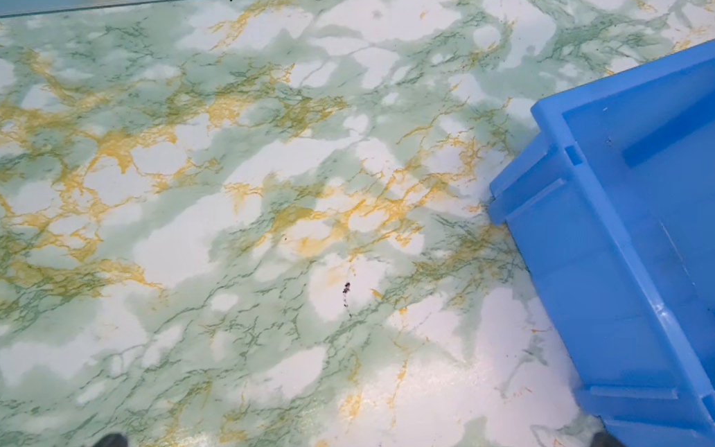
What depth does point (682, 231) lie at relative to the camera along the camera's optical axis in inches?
14.89

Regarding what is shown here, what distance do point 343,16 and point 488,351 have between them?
28.2 cm

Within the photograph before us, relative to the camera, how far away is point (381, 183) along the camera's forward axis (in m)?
0.363

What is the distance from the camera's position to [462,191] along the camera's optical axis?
1.224 ft

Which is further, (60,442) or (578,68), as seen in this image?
(578,68)

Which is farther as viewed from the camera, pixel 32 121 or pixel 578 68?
pixel 578 68

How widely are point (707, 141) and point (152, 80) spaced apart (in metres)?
0.410

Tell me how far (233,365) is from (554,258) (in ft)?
0.736

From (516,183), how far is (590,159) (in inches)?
4.83

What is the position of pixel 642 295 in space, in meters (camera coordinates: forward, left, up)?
(0.252, -0.149, -0.035)

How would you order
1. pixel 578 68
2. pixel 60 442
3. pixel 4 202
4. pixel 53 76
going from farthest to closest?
1. pixel 578 68
2. pixel 53 76
3. pixel 4 202
4. pixel 60 442

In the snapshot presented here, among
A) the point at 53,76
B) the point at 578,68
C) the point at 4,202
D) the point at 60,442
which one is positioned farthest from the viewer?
the point at 578,68

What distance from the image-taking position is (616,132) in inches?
15.27

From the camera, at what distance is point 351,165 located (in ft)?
1.190

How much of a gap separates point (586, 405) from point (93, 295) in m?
0.342

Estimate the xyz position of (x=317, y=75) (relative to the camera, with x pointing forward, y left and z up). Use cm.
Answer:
(37.9, 3.3, 11.6)

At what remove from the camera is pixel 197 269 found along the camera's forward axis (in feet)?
1.057

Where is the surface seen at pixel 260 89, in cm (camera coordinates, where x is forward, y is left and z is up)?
(36.7, 7.8, 10.2)

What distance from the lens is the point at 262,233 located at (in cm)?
33.7

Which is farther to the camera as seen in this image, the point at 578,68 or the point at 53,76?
the point at 578,68

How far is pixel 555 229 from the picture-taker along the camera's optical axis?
30.6cm

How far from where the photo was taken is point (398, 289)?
1.126 ft

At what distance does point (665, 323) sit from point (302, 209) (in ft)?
0.754
